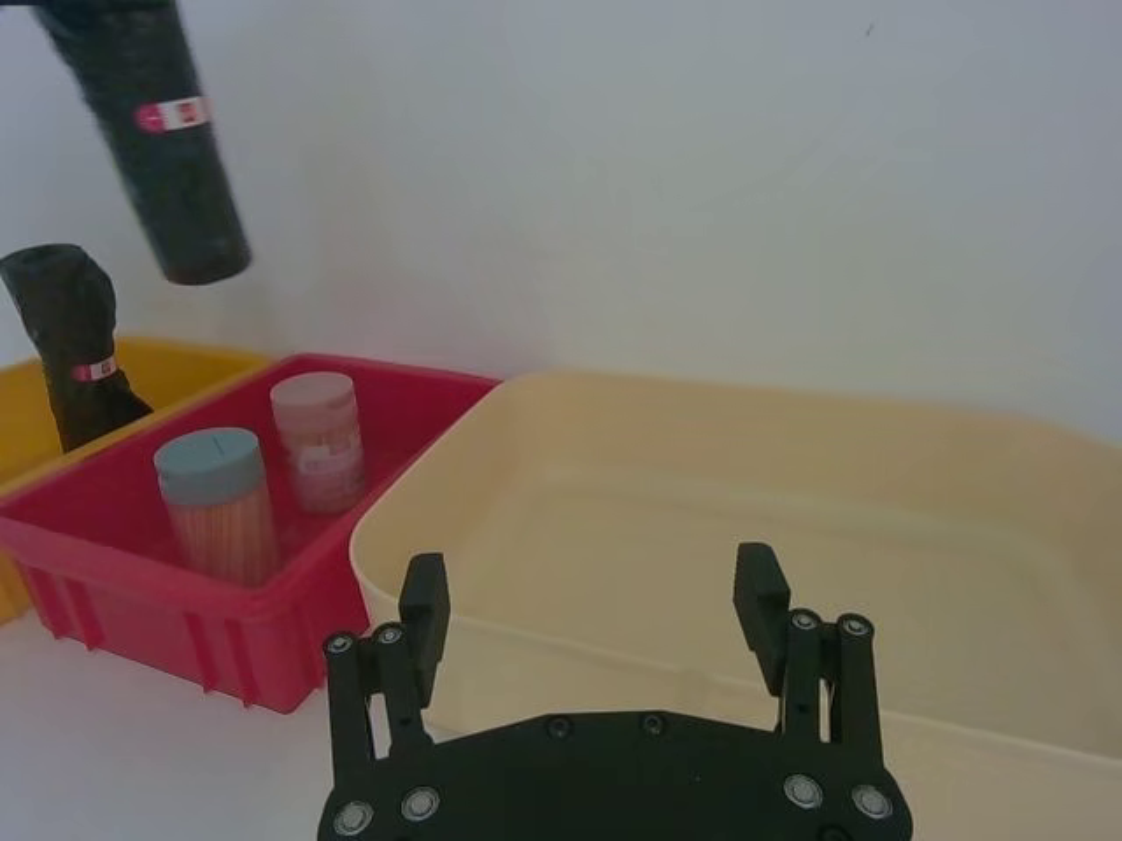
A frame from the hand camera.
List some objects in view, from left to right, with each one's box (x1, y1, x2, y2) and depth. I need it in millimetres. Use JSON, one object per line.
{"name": "red plastic bin", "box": [0, 356, 496, 713], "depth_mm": 297}
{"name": "yellow plastic bin", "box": [0, 338, 270, 624], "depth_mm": 536}
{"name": "black wrapped bottle", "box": [0, 244, 151, 452], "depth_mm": 404}
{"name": "jar with blue lid", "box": [154, 428, 279, 587], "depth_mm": 335}
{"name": "jar with pink lid", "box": [270, 371, 366, 513], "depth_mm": 407}
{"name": "beige plastic bin", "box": [352, 371, 1122, 841], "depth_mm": 427}

